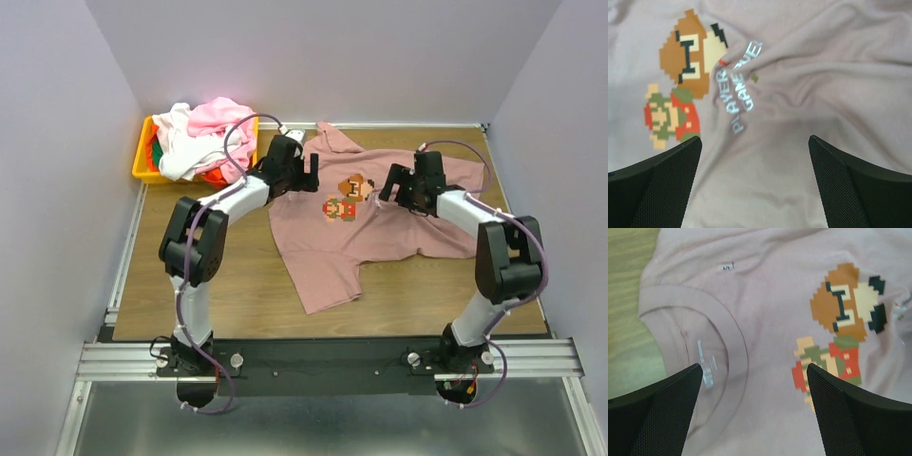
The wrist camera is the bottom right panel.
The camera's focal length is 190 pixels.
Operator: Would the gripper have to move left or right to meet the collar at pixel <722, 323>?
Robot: My answer: left.
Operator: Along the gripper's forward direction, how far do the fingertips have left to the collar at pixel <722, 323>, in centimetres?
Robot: Looks like 7.5 centimetres.
